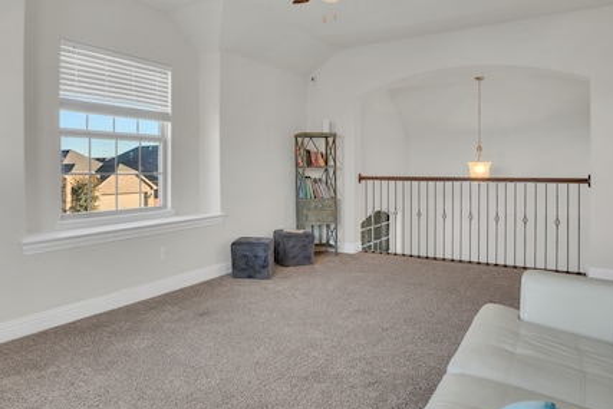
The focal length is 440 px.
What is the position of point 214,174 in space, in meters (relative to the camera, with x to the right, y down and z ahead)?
(-0.99, -0.33, 4.59)

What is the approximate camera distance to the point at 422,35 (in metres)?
5.01

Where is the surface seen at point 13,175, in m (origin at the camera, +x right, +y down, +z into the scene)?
(-2.00, -0.20, 2.84)

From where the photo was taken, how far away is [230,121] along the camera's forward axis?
4.66 meters

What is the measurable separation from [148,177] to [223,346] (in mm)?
2053

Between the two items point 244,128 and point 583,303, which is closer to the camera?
point 583,303

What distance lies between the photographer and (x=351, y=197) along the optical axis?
5704mm

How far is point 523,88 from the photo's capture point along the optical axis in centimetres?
662

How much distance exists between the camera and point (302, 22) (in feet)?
14.8

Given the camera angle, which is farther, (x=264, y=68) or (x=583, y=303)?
(x=264, y=68)

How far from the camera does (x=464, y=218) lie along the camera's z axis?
802 centimetres

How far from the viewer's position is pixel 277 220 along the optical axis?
5.44m

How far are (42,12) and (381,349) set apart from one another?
11.2 feet

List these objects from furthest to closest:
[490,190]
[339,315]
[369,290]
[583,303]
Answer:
1. [490,190]
2. [369,290]
3. [339,315]
4. [583,303]

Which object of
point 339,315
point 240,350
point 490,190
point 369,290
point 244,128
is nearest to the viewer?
point 240,350

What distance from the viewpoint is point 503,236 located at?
7.82 m

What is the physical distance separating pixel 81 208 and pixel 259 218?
2.06 m

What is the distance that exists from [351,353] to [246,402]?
2.63 feet

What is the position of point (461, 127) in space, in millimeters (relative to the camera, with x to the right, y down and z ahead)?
(2658, -1364, 7689)

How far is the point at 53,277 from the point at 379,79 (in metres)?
4.09

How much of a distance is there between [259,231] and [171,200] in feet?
3.86

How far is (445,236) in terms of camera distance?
8329mm
